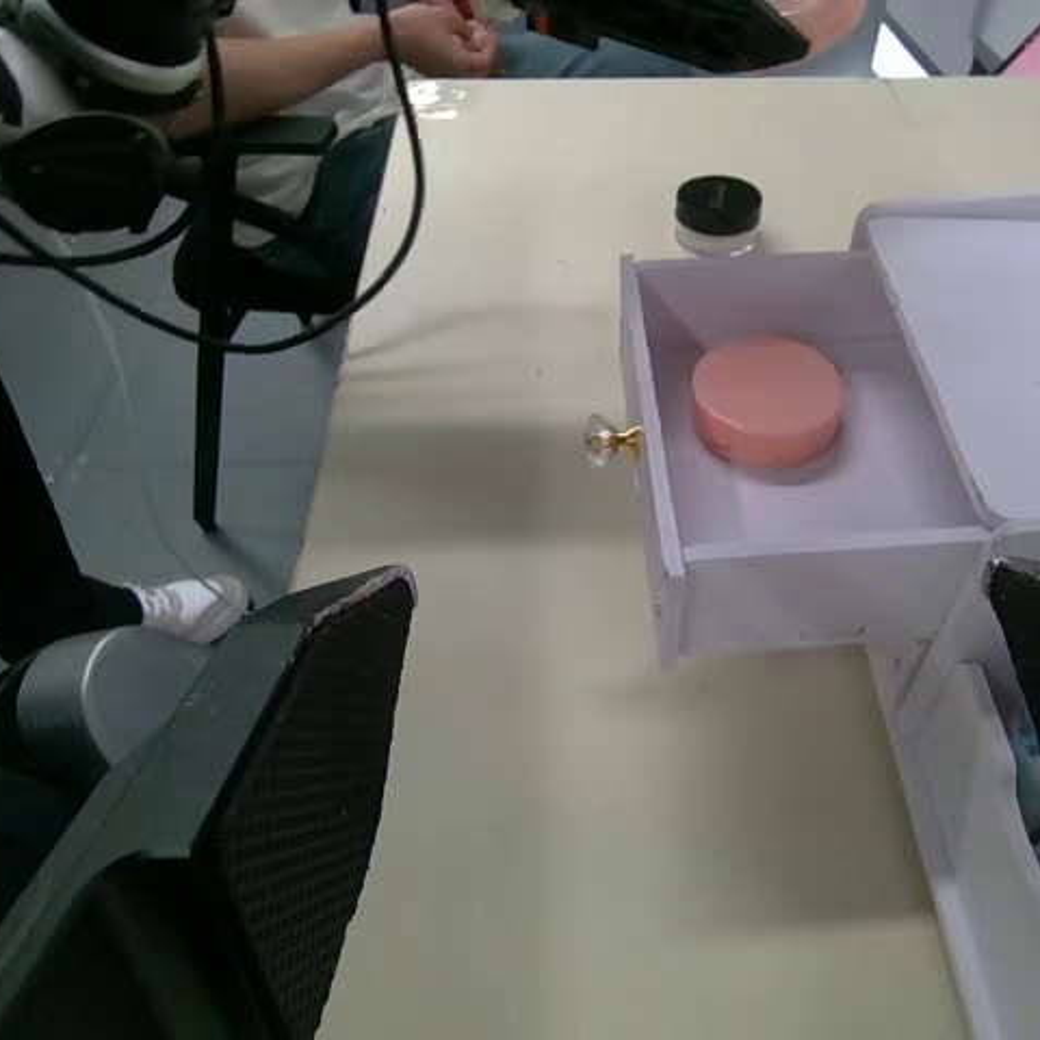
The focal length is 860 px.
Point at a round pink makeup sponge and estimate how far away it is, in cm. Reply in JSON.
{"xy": [768, 395], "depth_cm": 30.0}
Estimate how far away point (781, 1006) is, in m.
0.26
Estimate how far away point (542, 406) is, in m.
0.43
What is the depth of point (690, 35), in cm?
28.4
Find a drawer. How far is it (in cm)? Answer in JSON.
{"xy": [850, 547], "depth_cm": 22.3}
